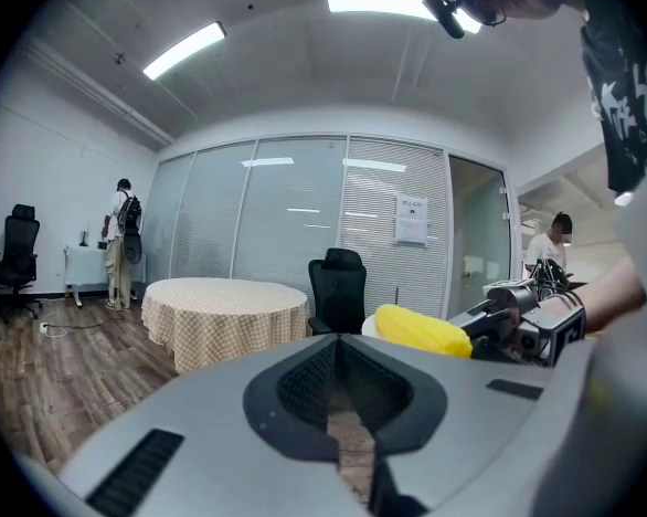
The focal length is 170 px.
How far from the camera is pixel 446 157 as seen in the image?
138.9 cm

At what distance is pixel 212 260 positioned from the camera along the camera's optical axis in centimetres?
171.2

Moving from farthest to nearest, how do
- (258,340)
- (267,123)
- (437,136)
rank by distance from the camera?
1. (267,123)
2. (437,136)
3. (258,340)

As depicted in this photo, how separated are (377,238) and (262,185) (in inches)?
52.34

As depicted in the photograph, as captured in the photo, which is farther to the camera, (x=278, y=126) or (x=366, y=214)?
(x=278, y=126)

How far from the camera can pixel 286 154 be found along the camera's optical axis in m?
1.661

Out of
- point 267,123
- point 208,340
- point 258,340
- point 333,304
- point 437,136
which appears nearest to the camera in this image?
point 208,340

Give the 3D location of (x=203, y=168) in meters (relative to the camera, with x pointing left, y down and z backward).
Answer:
(1.631, -1.199, -1.826)

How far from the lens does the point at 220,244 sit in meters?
1.707

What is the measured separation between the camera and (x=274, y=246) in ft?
5.307

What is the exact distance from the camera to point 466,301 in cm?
133.7

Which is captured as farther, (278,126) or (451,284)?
(278,126)

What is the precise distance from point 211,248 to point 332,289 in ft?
4.821

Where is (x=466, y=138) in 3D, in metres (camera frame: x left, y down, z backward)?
(-1.744, -1.482, -1.360)

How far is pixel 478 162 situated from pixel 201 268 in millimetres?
3492

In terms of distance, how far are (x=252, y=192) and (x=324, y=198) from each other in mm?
806

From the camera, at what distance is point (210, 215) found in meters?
1.751

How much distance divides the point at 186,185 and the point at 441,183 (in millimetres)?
3188

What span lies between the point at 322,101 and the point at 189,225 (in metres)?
2.314

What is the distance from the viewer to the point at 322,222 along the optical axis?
156.2cm

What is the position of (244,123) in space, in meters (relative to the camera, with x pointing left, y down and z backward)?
(1.092, -1.818, -1.770)

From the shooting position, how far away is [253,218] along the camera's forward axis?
1.667 m

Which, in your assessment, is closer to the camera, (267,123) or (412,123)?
(412,123)
